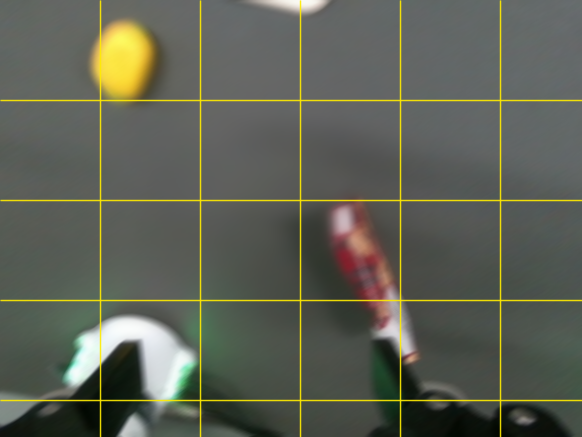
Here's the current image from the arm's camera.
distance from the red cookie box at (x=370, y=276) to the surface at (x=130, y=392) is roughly 34.4 centimeters
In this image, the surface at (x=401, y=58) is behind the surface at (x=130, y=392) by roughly 28.3 centimeters.
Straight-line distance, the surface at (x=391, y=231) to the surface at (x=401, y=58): 21.4 centimeters.
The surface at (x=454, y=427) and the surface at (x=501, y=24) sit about 43.6 centimeters from each other.
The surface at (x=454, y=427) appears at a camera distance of 9.5 centimeters.
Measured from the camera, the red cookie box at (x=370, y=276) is 44.9 centimeters away.
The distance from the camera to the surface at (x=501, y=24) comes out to 40.5 centimeters.
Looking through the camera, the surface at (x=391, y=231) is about 52.3 centimeters away.
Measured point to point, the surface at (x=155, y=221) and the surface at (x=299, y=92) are 24.7 centimeters apart.
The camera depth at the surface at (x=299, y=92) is 43.8 centimeters.
